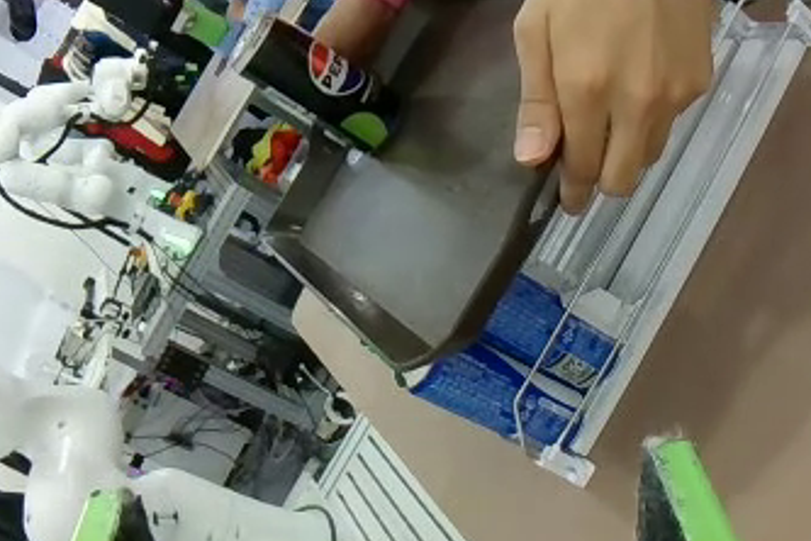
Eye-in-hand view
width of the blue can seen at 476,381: 4.7 cm.
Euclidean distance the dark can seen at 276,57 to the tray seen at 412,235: 17.3 cm.
